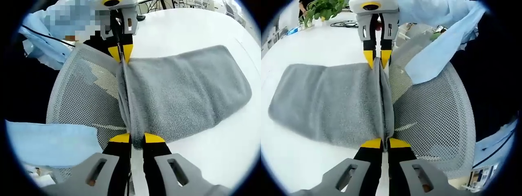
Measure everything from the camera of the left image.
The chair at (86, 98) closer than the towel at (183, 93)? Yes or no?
No

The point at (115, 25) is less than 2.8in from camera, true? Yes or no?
No

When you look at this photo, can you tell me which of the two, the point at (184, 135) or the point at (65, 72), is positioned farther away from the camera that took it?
point at (65, 72)

